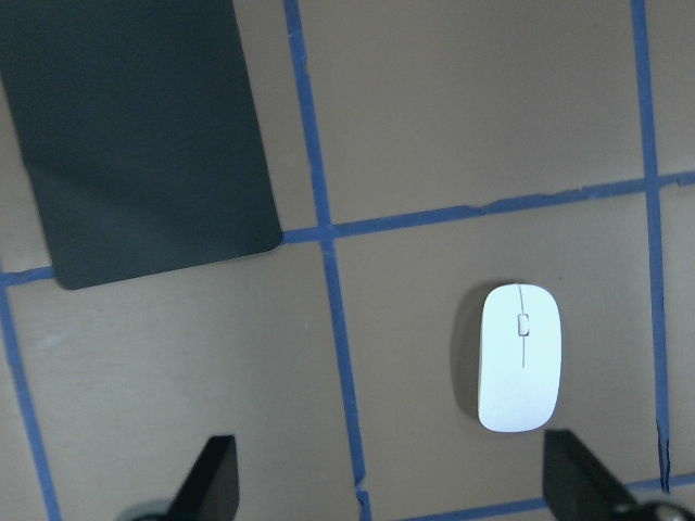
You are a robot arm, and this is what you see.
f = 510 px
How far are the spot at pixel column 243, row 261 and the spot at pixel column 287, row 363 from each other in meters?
0.083 m
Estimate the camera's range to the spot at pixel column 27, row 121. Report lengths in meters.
0.341 m
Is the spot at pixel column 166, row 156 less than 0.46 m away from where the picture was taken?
yep
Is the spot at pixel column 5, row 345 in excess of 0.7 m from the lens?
nope
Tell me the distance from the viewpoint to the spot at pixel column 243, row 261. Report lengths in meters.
0.363 m
